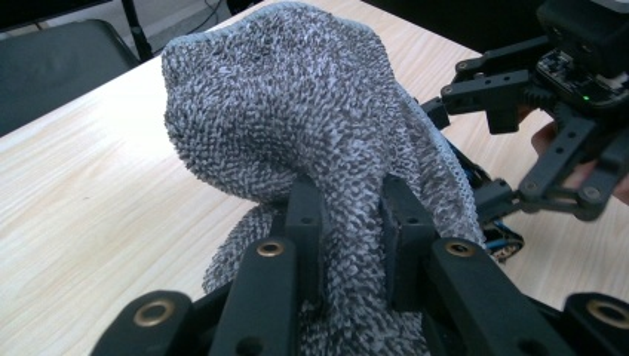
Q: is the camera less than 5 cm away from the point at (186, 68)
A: No.
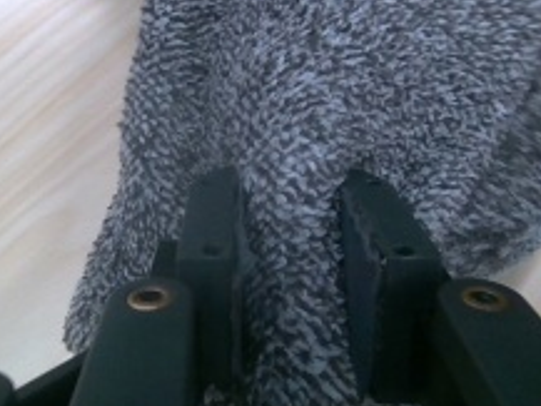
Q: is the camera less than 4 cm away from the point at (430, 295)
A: No.
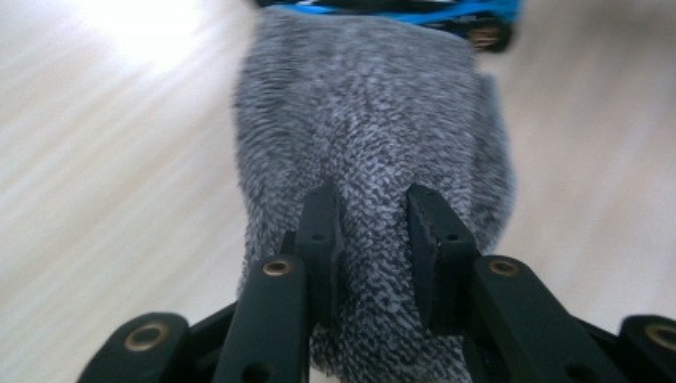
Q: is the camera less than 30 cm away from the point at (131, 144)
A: Yes.
